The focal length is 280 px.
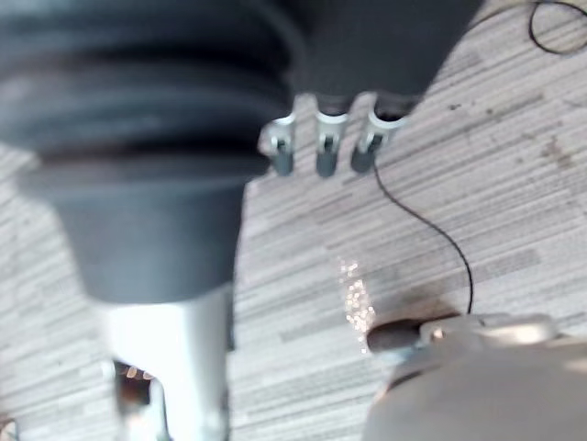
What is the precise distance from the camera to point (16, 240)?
1.035 metres

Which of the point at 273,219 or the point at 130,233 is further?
the point at 273,219

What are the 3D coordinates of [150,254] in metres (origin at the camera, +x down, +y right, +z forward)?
(0.004, -0.025, 0.051)

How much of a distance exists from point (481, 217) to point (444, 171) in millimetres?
116

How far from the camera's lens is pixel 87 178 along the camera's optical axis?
42mm

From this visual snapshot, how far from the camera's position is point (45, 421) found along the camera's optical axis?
0.804 metres

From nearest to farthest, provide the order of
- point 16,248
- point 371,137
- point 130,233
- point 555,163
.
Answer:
1. point 130,233
2. point 371,137
3. point 555,163
4. point 16,248

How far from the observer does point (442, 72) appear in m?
0.623

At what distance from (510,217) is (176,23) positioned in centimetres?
65.1

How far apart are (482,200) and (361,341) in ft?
1.197

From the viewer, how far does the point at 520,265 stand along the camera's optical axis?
1.646 feet

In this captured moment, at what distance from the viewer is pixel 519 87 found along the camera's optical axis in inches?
22.23

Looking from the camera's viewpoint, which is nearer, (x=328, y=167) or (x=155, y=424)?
(x=155, y=424)

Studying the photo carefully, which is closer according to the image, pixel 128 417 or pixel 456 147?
pixel 128 417

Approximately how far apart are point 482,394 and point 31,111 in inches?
11.10

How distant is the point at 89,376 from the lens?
2.595 ft

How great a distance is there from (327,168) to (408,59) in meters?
0.108

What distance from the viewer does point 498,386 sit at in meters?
0.205

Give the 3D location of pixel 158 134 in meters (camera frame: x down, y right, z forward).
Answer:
(-0.015, -0.020, 0.043)

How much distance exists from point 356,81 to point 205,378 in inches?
3.17

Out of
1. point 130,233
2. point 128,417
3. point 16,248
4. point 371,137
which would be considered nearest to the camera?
point 130,233

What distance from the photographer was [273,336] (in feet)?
2.050

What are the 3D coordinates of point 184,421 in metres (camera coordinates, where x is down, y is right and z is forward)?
(0.047, -0.025, 0.068)
